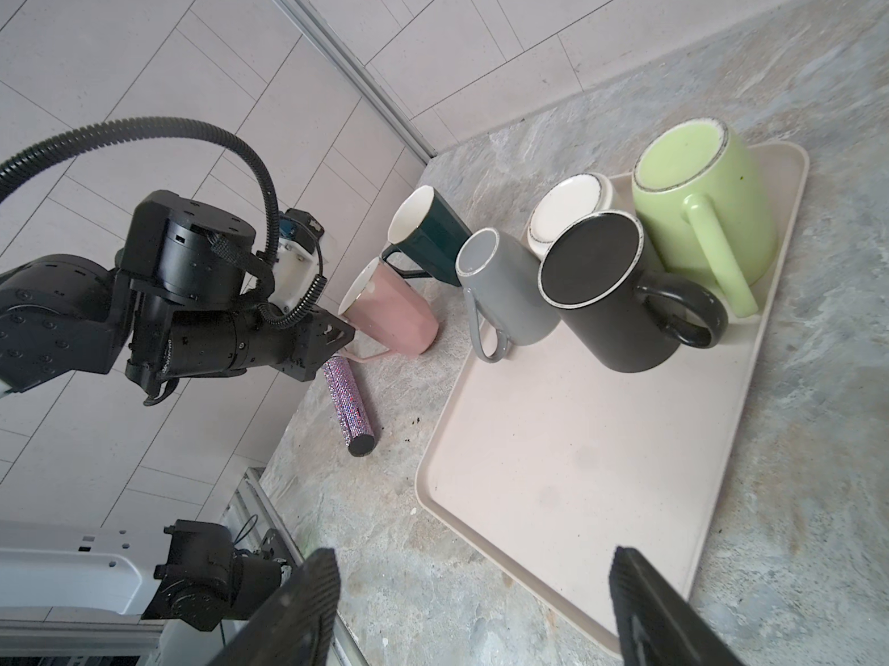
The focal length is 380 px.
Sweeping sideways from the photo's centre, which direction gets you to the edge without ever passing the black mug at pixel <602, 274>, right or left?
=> left
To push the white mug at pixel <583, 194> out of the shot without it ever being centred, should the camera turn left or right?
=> left
